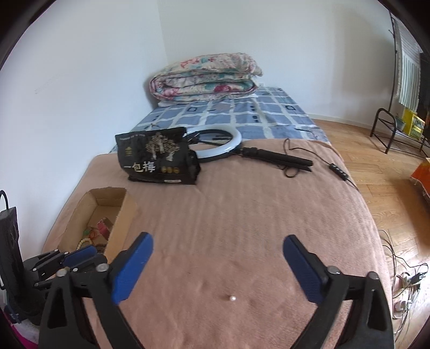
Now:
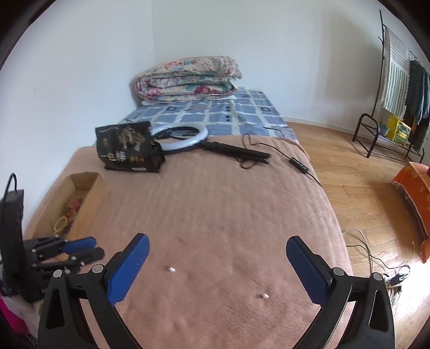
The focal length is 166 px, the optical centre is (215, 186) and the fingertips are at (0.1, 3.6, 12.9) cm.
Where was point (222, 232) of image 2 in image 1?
[280, 252]
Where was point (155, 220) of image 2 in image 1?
[203, 242]
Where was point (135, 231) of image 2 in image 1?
[181, 257]
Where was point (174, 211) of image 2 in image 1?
[223, 231]
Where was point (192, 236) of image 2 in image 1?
[249, 259]
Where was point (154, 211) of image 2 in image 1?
[200, 232]
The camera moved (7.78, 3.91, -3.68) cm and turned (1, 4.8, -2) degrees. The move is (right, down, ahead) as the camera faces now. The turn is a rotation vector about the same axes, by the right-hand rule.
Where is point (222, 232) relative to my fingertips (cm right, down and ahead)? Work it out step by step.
In image 1: (280, 252)
Lens distortion: too large to triangulate
Estimated depth ≈ 31.4 cm
Right of the camera ≈ 1.3 cm
Down from the camera ≈ 9.0 cm
Offset = (right, down, depth) - fingertips = (1.3, 9.0, 31.4) - (0.1, 3.6, 12.9) = (1.2, 5.4, 18.5) cm
Between the fingers? no
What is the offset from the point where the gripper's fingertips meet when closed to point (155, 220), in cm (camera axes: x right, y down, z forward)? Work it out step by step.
In image 1: (203, 242)
Lens distortion: too large to triangulate
Estimated depth ≈ 33.8 cm
Right of the camera ≈ -13.1 cm
Down from the camera ≈ 7.4 cm
Offset = (right, down, depth) - fingertips = (-13.1, 7.4, 33.8) - (0.1, 3.6, 12.9) = (-13.2, 3.8, 20.9) cm
Between the fingers? no
